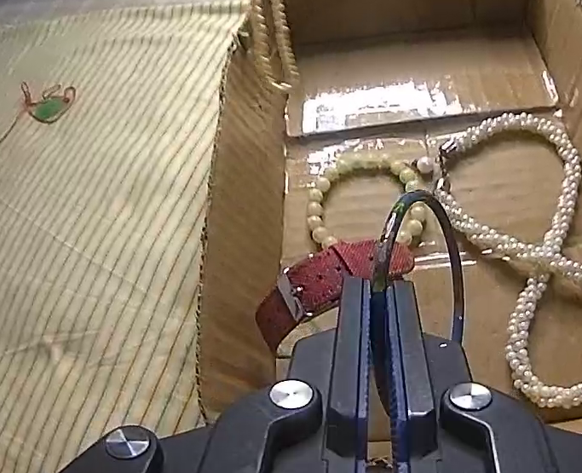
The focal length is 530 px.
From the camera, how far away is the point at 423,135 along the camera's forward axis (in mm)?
269

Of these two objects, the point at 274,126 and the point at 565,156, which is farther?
the point at 274,126

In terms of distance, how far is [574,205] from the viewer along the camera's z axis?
228 millimetres

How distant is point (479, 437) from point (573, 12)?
0.770 ft

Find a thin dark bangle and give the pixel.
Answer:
(452, 244)

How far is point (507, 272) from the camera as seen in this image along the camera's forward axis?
0.221 metres

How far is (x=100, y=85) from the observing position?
1.229 feet

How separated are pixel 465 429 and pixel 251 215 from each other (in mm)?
178

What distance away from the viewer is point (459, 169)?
25.5cm

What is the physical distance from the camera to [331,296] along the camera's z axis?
17.4cm

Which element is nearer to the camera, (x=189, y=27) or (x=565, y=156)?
(x=565, y=156)

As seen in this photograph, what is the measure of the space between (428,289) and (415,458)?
0.537 feet

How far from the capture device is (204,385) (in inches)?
6.88

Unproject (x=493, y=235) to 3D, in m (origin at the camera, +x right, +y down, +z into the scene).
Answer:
(0.089, 0.001, 0.221)

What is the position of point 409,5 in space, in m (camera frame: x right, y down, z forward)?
(0.071, -0.141, 0.294)

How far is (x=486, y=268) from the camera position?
226mm

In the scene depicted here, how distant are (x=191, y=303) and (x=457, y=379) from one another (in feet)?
0.642
